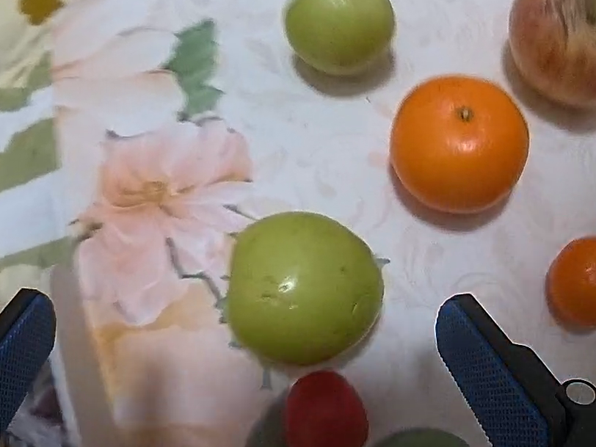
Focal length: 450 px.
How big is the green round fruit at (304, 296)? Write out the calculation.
True size: about 5.1 cm
Edges: (296, 364), (314, 213)
Size in pixels = sqrt((314 - 296)^2 + (364 - 213)^2) = 152 px
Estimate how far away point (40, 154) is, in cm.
47.4
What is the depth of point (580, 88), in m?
0.16
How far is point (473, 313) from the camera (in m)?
0.10
